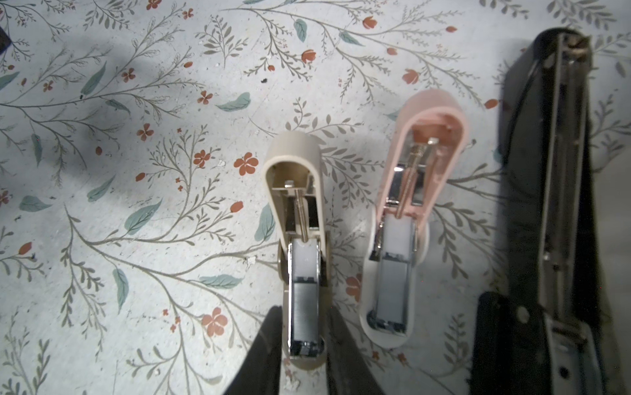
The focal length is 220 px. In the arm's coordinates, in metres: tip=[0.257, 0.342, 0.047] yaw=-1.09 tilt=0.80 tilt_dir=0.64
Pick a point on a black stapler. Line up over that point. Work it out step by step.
Black stapler: pixel (560, 205)
Where the gripper would land: (303, 315)
Error right in the image ≈ 0.117 m
Error up in the image ≈ 0.044 m
Image right, in the arm's axes = (cos(yaw), sin(yaw)) = (cos(-1.09), sin(-1.09)) = (0.462, -0.887)
Image up, in the arm's axes = (-sin(yaw), cos(yaw)) = (0.887, 0.462)
Move = error right × image right + error up × image up = 0.117 × (0.462, -0.887) + 0.044 × (0.887, 0.462) = (0.093, -0.083) m
Goal = tip + move = (0.257, 0.342) + (0.093, -0.083) = (0.350, 0.259) m
Distance to move = √(0.093² + (-0.083)²) = 0.125 m
Already lined up (within 0.02 m)? 0.125 ≥ 0.02, so no
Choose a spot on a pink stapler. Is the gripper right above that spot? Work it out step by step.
Pink stapler: pixel (430, 137)
Where the gripper would land: (303, 315)
Error right in the image ≈ 0.053 m
Error up in the image ≈ 0.063 m
Image right, in the arm's axes = (cos(yaw), sin(yaw)) = (cos(-1.09), sin(-1.09)) = (0.462, -0.887)
Image up, in the arm's axes = (-sin(yaw), cos(yaw)) = (0.887, 0.462)
Move = error right × image right + error up × image up = 0.053 × (0.462, -0.887) + 0.063 × (0.887, 0.462) = (0.080, -0.018) m
Goal = tip + move = (0.257, 0.342) + (0.080, -0.018) = (0.337, 0.324) m
Distance to move = √(0.080² + (-0.018)²) = 0.082 m
Lined up (within 0.02 m)? 0.082 ≥ 0.02, so no
